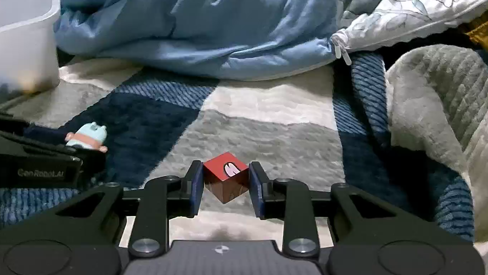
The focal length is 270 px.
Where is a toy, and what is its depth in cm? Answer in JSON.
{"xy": [226, 175], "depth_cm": 13.3}
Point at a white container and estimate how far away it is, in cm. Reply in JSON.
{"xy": [0, 52], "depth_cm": 24.2}
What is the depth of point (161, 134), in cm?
28.2
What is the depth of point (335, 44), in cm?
34.6
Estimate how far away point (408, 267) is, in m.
0.040
